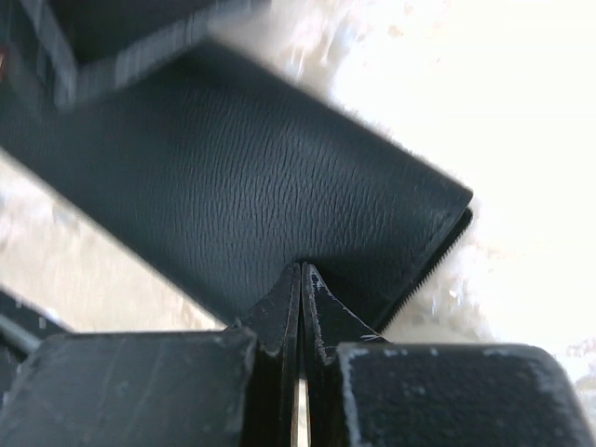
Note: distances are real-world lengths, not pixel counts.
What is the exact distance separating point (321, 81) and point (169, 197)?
8.7cm

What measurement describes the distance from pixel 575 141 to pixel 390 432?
14.9cm

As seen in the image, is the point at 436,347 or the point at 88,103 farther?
the point at 88,103

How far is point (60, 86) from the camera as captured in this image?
0.08 metres

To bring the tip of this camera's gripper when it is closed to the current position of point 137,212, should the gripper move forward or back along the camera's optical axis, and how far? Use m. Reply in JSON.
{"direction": "forward", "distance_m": 0.028}

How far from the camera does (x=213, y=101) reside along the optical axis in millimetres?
160

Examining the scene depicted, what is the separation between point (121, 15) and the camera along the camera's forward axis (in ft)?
0.30

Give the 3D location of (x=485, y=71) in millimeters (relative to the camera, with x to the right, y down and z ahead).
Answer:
(70, -61, 140)

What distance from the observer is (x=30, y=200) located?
0.22 m

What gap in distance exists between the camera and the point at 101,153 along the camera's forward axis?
181mm

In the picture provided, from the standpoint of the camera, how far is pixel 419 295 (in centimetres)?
15.9

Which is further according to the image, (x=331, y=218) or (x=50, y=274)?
(x=50, y=274)

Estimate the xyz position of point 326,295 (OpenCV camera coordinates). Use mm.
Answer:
(6, 19, 107)

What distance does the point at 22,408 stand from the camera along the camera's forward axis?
0.099ft

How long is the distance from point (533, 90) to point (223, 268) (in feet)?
0.47

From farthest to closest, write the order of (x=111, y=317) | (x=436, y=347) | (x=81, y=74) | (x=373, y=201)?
(x=111, y=317)
(x=373, y=201)
(x=81, y=74)
(x=436, y=347)

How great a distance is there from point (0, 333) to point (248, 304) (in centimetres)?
20.6

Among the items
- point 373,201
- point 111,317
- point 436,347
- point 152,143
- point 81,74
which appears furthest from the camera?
point 111,317

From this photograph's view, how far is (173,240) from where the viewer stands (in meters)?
0.17

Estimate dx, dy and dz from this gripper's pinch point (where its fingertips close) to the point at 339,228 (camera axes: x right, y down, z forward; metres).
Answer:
(0.015, -0.018, 0.001)

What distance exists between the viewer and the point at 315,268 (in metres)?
0.14

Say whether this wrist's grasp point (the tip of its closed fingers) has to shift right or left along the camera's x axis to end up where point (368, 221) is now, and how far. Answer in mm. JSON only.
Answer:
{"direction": "right", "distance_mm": 27}

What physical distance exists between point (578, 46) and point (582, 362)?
0.393 feet

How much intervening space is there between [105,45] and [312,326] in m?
0.08

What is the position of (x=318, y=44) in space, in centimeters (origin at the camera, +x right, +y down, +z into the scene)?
(0.6, -8.0, 15.8)

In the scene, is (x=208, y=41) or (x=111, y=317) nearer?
(x=208, y=41)

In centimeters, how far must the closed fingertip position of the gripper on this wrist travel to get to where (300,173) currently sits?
4.1
